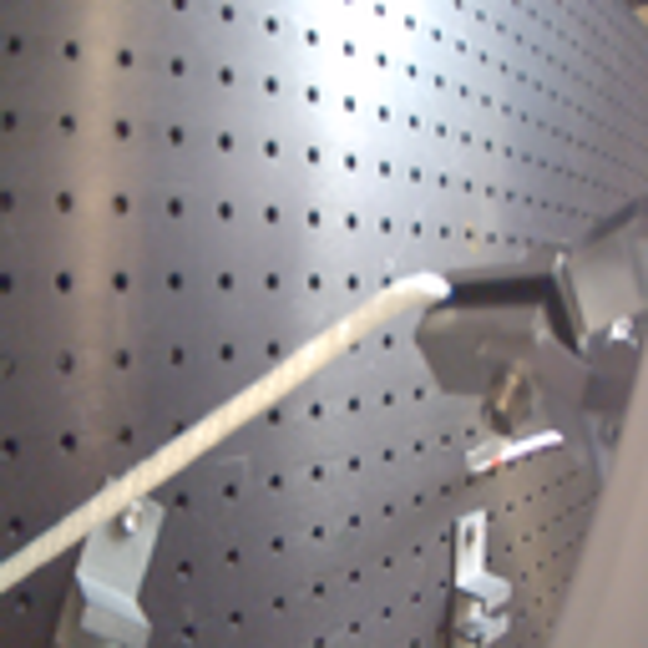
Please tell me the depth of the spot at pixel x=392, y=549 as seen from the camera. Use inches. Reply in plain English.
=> Approximately 12.0 inches.
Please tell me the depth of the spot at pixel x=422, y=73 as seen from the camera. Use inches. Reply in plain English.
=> Approximately 12.5 inches.
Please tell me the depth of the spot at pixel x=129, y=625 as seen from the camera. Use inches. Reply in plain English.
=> Approximately 7.3 inches.
